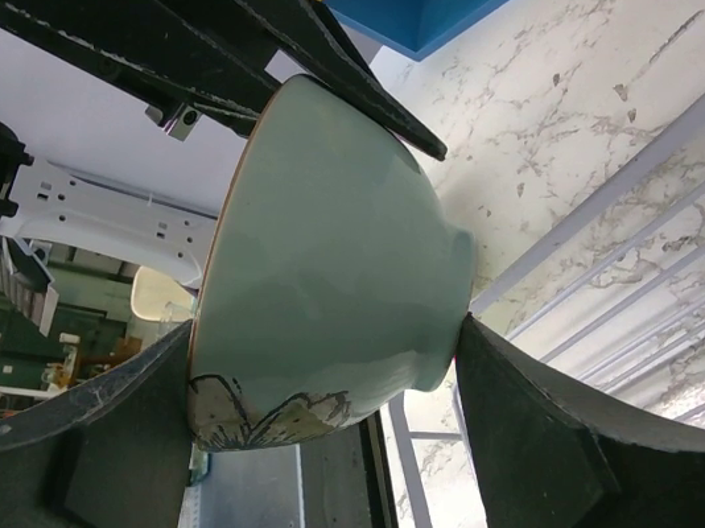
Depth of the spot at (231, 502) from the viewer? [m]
Depth: 0.71 m.
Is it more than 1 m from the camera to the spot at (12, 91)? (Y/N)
N
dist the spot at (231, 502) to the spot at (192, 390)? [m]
roughly 0.68 m
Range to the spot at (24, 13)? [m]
0.12 m.
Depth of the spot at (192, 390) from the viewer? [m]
It's about 0.12 m away.
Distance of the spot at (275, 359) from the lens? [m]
0.12 m or so.
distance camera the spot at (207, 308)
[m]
Estimated at 0.11 m.
